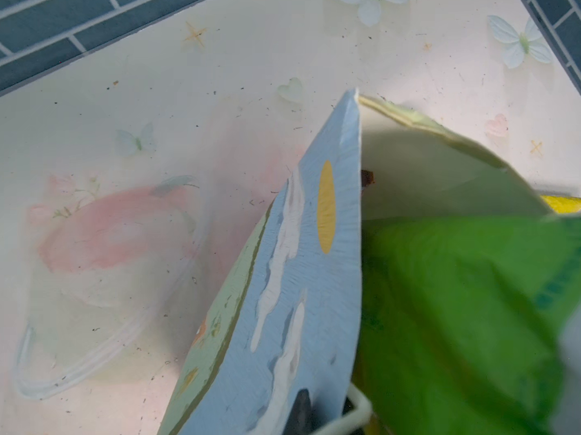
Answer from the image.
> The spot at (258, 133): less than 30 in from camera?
Yes.
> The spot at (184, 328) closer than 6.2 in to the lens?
No.
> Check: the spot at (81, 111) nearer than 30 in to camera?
Yes.
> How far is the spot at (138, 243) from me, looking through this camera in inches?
13.1 in.
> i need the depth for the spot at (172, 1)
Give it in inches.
15.4 in.
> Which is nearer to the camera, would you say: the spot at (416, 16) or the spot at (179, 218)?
The spot at (179, 218).
